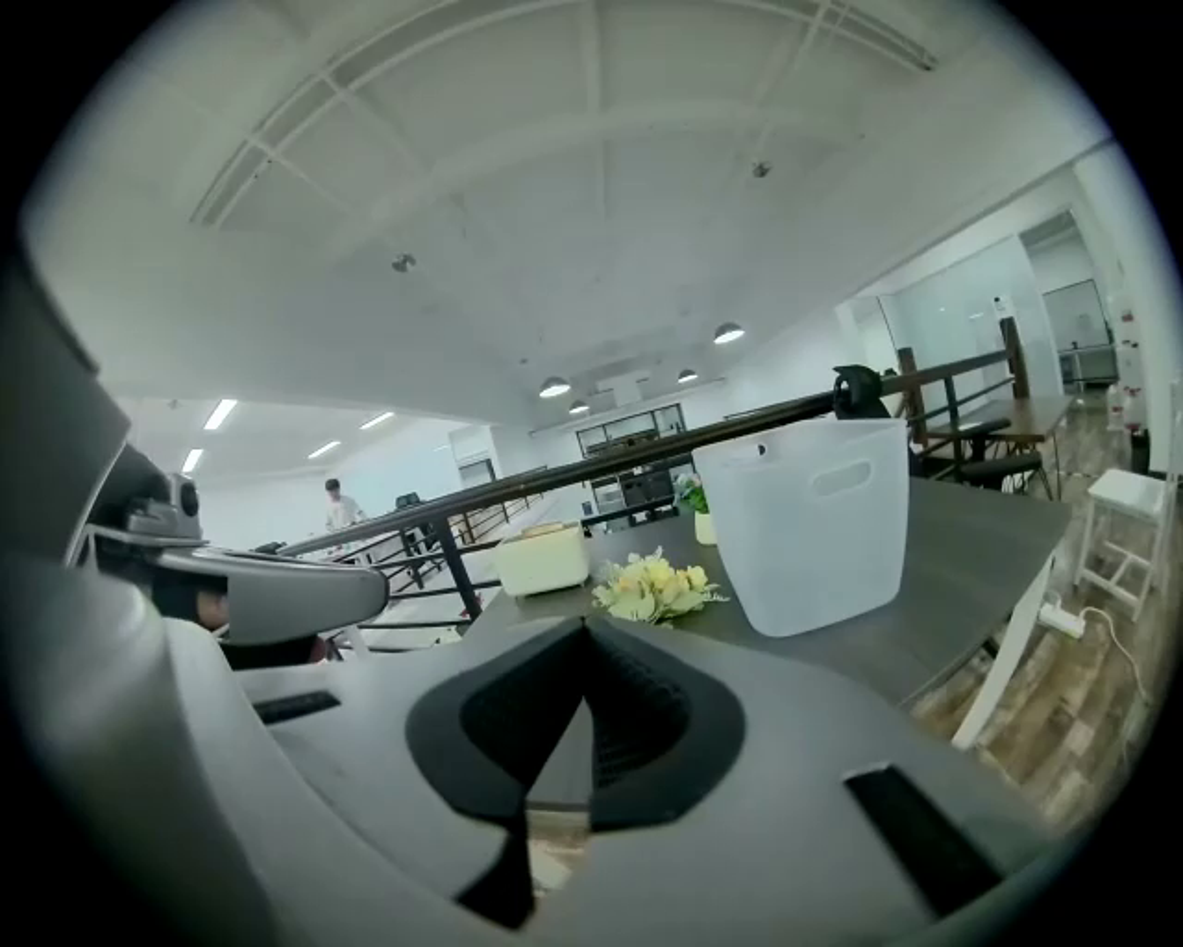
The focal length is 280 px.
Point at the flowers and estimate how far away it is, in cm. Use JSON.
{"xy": [653, 585], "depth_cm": 38.3}
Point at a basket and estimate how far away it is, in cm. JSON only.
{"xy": [814, 526], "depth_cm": 24.0}
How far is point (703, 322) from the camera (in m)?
4.98
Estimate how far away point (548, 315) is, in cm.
392.6
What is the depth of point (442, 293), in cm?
271.5
